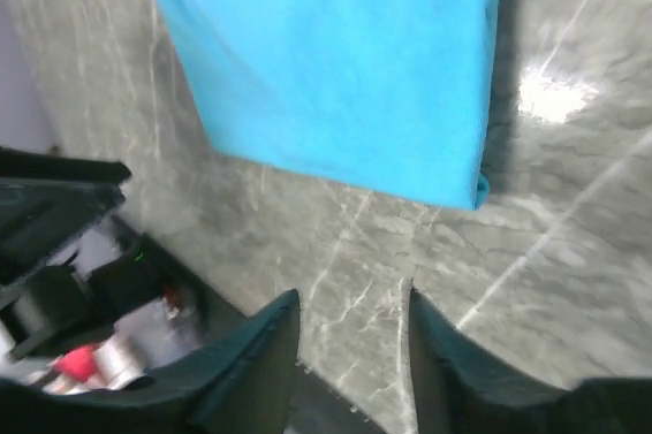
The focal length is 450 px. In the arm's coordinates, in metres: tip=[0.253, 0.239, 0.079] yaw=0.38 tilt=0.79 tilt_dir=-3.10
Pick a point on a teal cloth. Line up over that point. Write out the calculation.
Teal cloth: at (348, 77)
Spot straight below the gripper: (477, 213)
Error right in the image ≈ -0.064 m
Error up in the image ≈ 0.046 m
Image right, in the arm's axes = (cos(yaw), sin(yaw)) = (cos(0.38), sin(0.38)) = (0.929, 0.371)
Image up, in the arm's axes = (-sin(yaw), cos(yaw)) = (-0.371, 0.929)
Move = error right × image right + error up × image up = -0.064 × (0.929, 0.371) + 0.046 × (-0.371, 0.929) = (-0.077, 0.019) m
Target = tip + move = (0.253, 0.239) + (-0.077, 0.019) = (0.176, 0.258) m
Distance to move = √((-0.077)² + 0.019²) = 0.079 m
Lined up before the move (within 0.02 m)? 0.079 ≥ 0.02, so no
